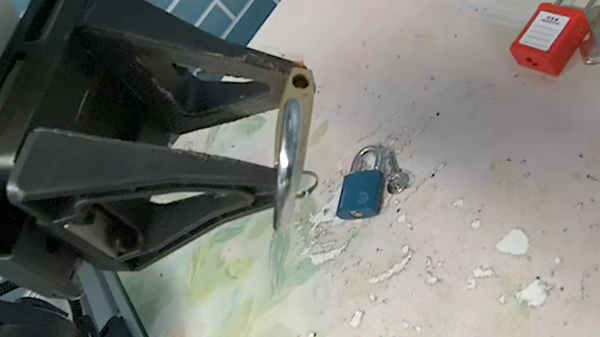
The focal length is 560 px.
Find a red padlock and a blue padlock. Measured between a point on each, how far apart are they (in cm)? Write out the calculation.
Red padlock: pixel (563, 30), depth ≈ 41.0 cm
Blue padlock: pixel (364, 182), depth ≈ 45.9 cm
Offset in the image plane ≈ 18.1 cm
Depth offset = 45.9 − 41.0 = 4.9 cm
Straight-line distance = √(offset in the image plane² + depth offset²) = √(18.1² + 4.9²) = 18.8 cm
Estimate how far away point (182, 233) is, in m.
0.198
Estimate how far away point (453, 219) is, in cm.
40.5
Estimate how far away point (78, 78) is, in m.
0.191
